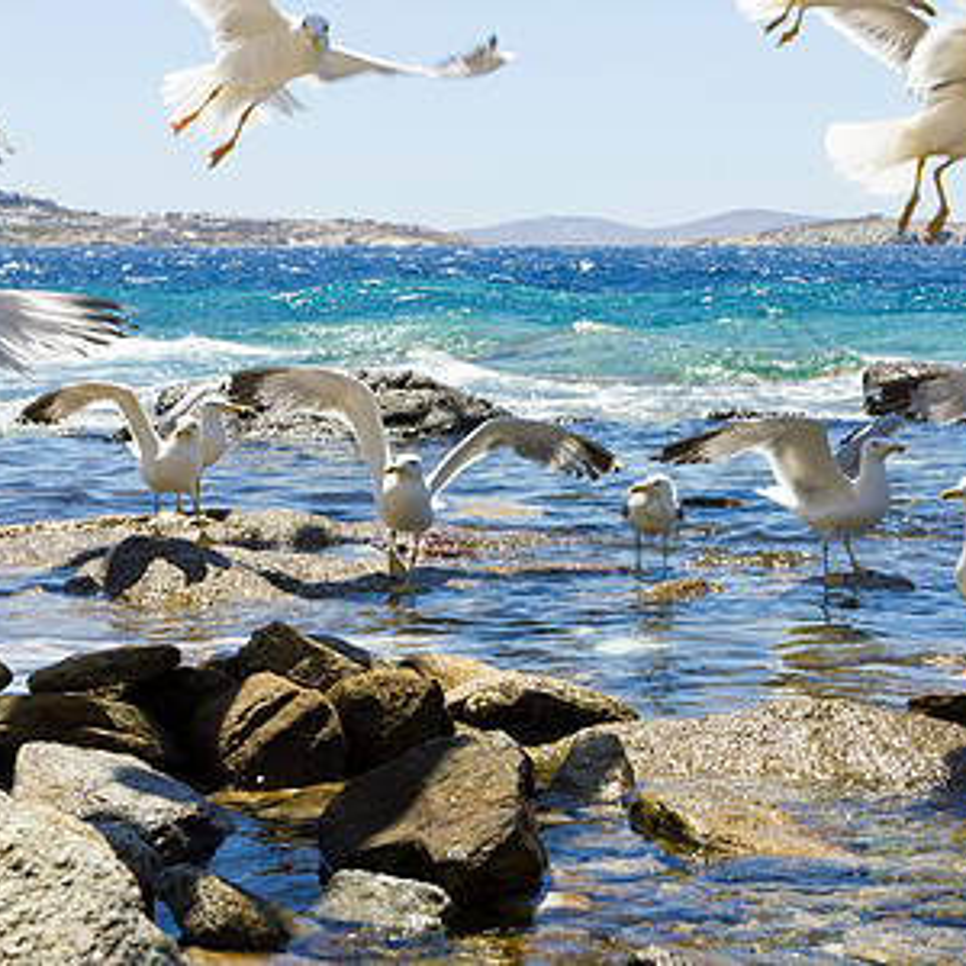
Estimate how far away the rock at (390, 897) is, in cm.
478.1
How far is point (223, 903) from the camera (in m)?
4.46
